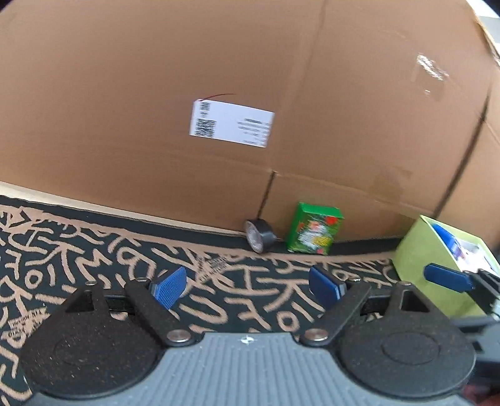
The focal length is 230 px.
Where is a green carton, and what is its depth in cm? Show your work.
Pixel: (315, 224)
Edges: (307, 252), (322, 206)
Size in pixels = √((322 - 307)² + (252 - 206)²) = 48 px
Actual size ≈ 6.6 cm
Distance from the camera = focal length · actual size / size in pixels = 230 · 6.6 / 48 = 31.6 cm
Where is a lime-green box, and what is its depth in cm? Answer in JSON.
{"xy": [422, 247], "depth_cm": 25.9}
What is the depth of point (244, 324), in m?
0.193
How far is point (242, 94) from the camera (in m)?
0.214
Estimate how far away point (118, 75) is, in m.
0.184
